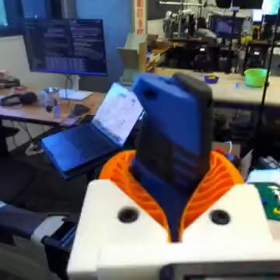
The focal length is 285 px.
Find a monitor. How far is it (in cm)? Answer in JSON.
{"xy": [66, 45], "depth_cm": 196.2}
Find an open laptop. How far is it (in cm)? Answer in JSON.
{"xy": [100, 128], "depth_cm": 126.3}
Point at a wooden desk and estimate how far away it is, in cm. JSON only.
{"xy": [23, 105], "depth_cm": 189.9}
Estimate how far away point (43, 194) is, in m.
2.340
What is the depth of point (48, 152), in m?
1.119
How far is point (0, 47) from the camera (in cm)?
251.7
